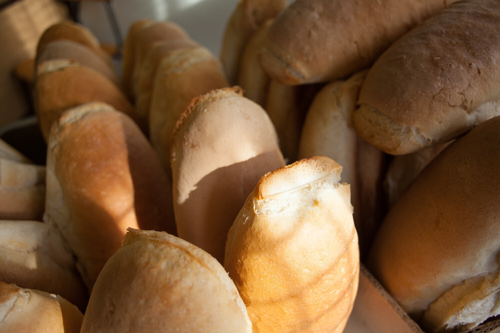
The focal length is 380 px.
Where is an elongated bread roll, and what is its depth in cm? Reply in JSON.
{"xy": [103, 184], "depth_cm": 24.6}
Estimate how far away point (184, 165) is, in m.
0.220
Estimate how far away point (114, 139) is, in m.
0.261
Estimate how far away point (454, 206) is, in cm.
20.3
